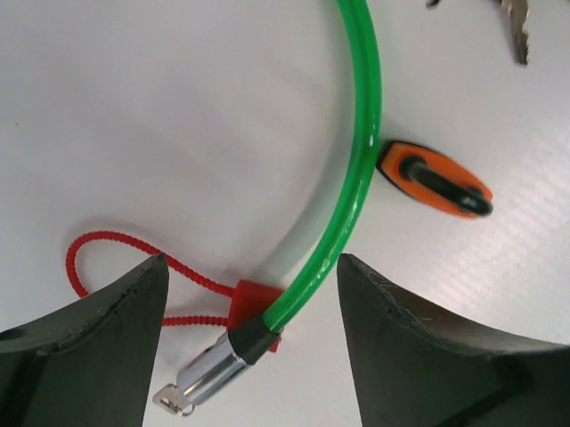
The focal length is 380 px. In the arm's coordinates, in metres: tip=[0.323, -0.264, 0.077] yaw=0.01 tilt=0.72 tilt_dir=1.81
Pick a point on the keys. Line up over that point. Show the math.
Keys: pixel (519, 30)
Where the gripper would land: (278, 223)
Error right in the picture ≈ 0.112 m
Error up in the picture ≈ 0.094 m
Picture right, in the arm's axes = (cos(yaw), sin(yaw)) = (cos(0.01), sin(0.01)) = (1.000, 0.010)
Picture up, in the arm's axes = (-sin(yaw), cos(yaw)) = (-0.010, 1.000)
Move = error right × picture right + error up × picture up = 0.112 × (1.000, 0.010) + 0.094 × (-0.010, 1.000) = (0.111, 0.095) m
New position = tip + move = (0.323, -0.264) + (0.111, 0.095) = (0.434, -0.169) m
Distance to move = √(0.111² + 0.095²) = 0.146 m
Lined up before the move (within 0.02 m)? 0.146 ≥ 0.02, so no
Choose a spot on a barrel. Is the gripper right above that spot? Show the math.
Barrel: pixel (211, 374)
Where the gripper would land: (278, 223)
Error right in the picture ≈ -0.029 m
Error up in the picture ≈ -0.074 m
Picture right, in the arm's axes = (cos(yaw), sin(yaw)) = (cos(0.01), sin(0.01)) = (1.000, 0.010)
Picture up, in the arm's axes = (-sin(yaw), cos(yaw)) = (-0.010, 1.000)
Move = error right × picture right + error up × picture up = -0.029 × (1.000, 0.010) + (-0.074) × (-0.010, 1.000) = (-0.028, -0.074) m
New position = tip + move = (0.323, -0.264) + (-0.028, -0.074) = (0.295, -0.338) m
Distance to move = √((-0.028)² + (-0.074)²) = 0.079 m
Lined up (within 0.02 m)? 0.079 ≥ 0.02, so no
